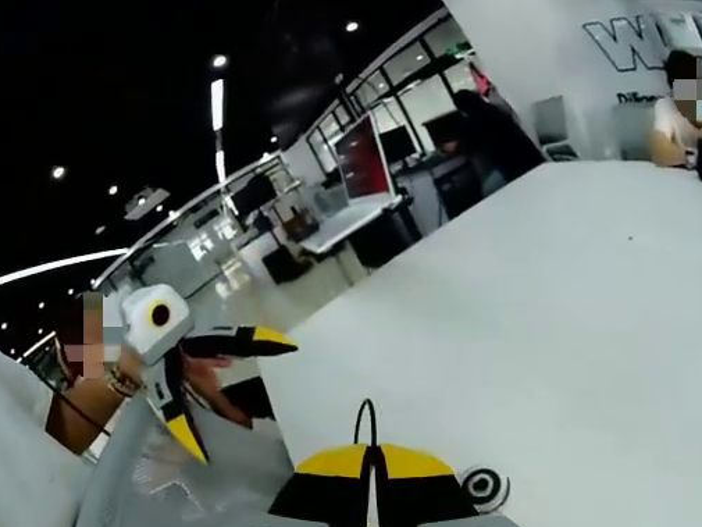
the depth at the point at <227, 257>?
Answer: Approximately 4923 millimeters.
the depth at the point at <430, 223>?
Answer: Approximately 2125 millimeters.
the depth at the point at <520, 338>?
Answer: Approximately 291 millimeters.
the depth at the point at <177, 395>?
Answer: Approximately 221 millimeters.
the depth at the point at <346, 326>?
Answer: Approximately 516 millimeters.
